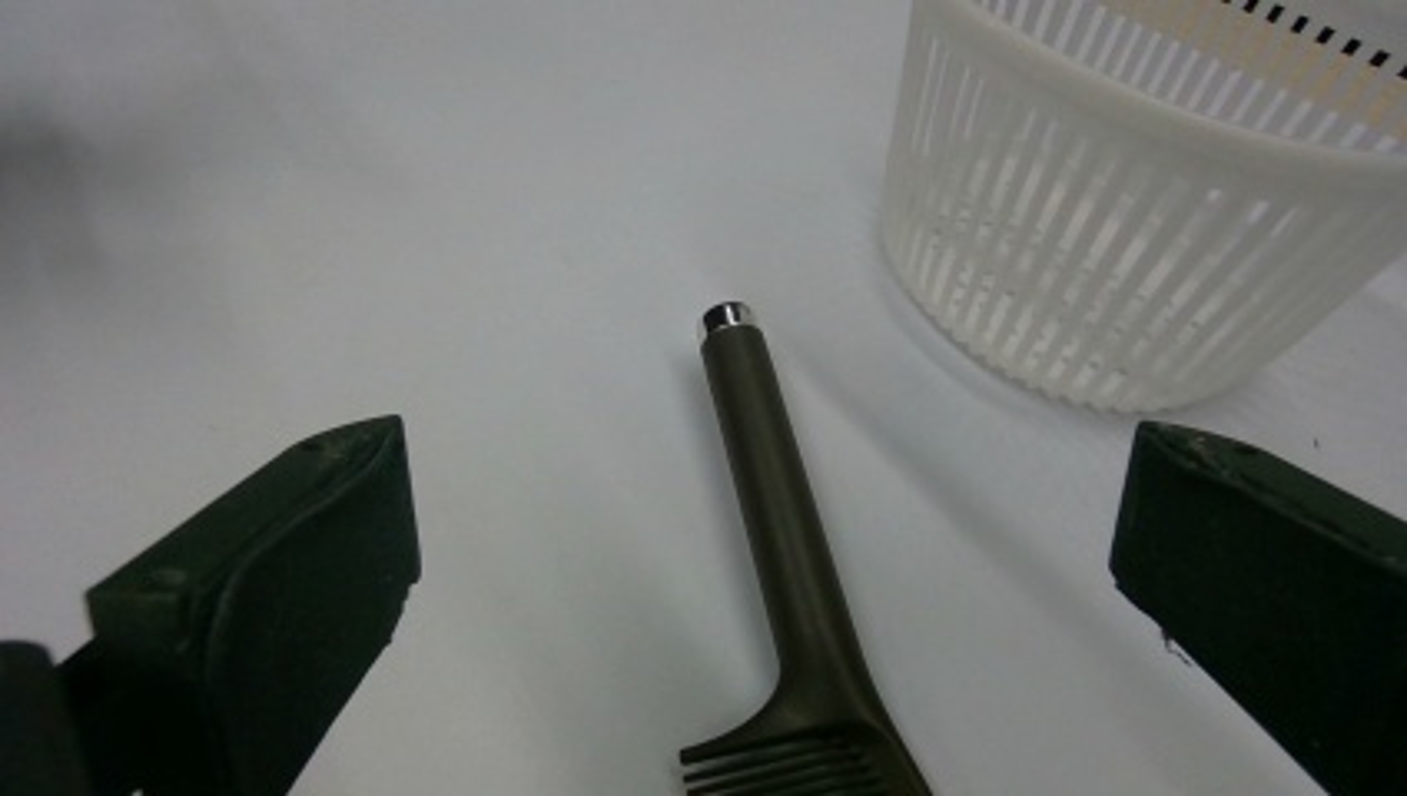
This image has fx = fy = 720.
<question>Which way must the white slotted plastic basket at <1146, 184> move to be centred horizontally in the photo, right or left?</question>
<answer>left</answer>
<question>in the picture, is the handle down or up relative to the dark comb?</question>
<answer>up</answer>
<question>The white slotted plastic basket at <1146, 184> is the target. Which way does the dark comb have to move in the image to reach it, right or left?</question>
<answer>right</answer>
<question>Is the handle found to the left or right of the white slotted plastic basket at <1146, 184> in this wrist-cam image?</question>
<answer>left</answer>
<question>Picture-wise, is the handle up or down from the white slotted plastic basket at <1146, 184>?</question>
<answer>down</answer>
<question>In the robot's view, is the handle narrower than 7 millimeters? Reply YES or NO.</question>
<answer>NO</answer>
